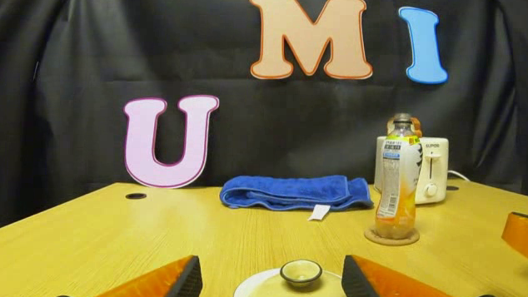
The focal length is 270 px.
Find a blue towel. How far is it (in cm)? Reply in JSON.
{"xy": [282, 194], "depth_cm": 53.8}
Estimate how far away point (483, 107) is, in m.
0.622
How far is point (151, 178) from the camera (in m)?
0.699
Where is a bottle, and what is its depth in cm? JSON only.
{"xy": [400, 152], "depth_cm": 31.6}
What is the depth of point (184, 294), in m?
0.105
